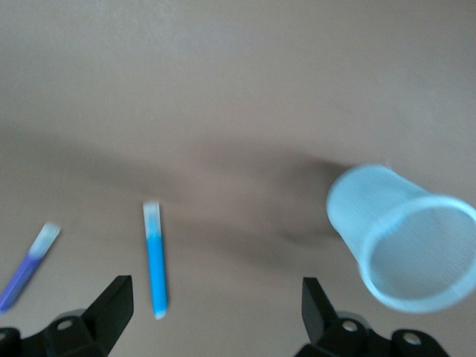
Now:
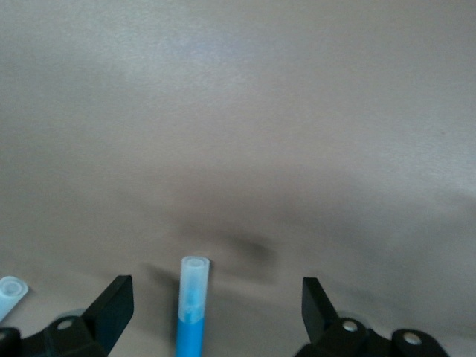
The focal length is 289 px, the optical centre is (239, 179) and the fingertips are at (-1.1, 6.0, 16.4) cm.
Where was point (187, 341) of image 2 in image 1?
[153, 248]
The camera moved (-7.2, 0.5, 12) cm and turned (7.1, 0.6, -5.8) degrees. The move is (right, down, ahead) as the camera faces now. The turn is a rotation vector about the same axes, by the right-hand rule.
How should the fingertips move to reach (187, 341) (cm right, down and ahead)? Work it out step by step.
Same point in image 1: (153, 248)
Lens distortion: small
Corrected for the turn = (153, 248) rotated by (-7.1, -0.6, 5.8) degrees = (138, 278)
Shift in y = 278 − 341 = -63 px
Pixels from centre = 278 − 179 = 99 px
Depth = (focal length × move down − pixels from centre × move ahead) ÷ shift = (289 × 0.5 − 99 × 12) ÷ (-63) = (144.5 − 1188) ÷ (-63) = -1043.5 ÷ (-63) = 16.6 cm
Right of the camera = (x − centre x) × depth ÷ focal length = (187 − 239) × 16.6 ÷ 289 = -3.0 cm
Down from the camera = (y − centre y) × depth ÷ focal length = (341 − 179) × 16.6 ÷ 289 = 9.3 cm
Offset = (right, down, depth) − fingertips = (-3.0, 9.3, 16.6) − (-1.1, 6.0, 16.4) = (-1.9, 3.3, 0.2) cm
If I closed now, would that point be between the fingertips? no
